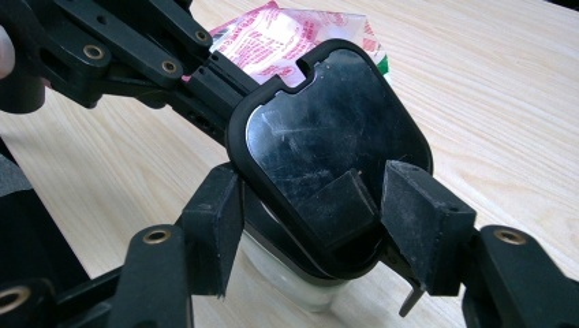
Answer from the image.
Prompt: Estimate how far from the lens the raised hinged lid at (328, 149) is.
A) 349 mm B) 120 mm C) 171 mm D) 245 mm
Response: B

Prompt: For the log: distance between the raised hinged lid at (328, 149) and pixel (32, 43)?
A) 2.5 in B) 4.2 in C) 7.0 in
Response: B

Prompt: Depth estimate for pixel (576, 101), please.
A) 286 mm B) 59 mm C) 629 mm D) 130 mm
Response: A

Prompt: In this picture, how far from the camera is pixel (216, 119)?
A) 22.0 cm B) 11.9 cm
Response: B

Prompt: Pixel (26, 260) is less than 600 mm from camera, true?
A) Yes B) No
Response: A

